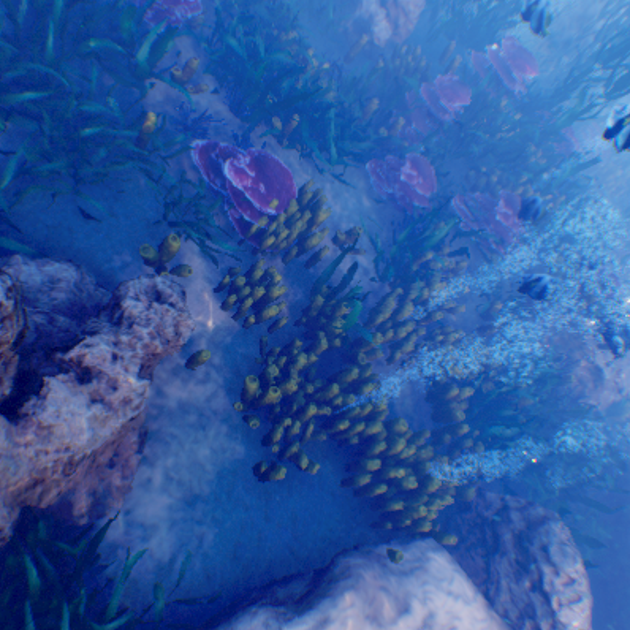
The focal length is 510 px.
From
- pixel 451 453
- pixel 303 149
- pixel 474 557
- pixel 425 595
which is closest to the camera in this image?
pixel 425 595

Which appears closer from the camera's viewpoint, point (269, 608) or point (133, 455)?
point (269, 608)

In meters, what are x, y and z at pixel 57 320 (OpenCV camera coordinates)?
(-2.46, 0.05, 4.64)

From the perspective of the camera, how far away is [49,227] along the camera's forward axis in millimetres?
5637

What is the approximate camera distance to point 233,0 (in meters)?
8.99

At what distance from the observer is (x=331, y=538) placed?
244 inches

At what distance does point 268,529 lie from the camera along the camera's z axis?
5.79 meters

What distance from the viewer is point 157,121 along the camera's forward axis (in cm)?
660

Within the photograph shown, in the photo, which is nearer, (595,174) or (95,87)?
(95,87)

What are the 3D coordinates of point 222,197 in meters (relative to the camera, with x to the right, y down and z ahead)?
(-1.36, -1.70, 7.25)

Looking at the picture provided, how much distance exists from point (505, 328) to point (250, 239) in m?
5.26

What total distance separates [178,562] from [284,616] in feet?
3.90

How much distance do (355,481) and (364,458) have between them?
34 cm

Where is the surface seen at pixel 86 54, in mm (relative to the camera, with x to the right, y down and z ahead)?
(-2974, -3363, 6366)

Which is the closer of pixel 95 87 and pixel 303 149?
pixel 95 87

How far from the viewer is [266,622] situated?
4.59 meters

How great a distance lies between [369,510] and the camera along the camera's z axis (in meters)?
6.71

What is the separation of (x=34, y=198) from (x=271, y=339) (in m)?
3.38

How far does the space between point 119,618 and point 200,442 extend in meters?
1.92

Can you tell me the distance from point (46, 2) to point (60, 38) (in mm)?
1080

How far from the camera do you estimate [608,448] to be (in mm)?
9069

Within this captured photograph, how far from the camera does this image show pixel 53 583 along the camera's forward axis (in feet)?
14.0

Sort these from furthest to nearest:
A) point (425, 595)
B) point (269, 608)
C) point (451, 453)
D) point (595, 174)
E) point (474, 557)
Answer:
point (595, 174) > point (451, 453) > point (474, 557) > point (425, 595) > point (269, 608)
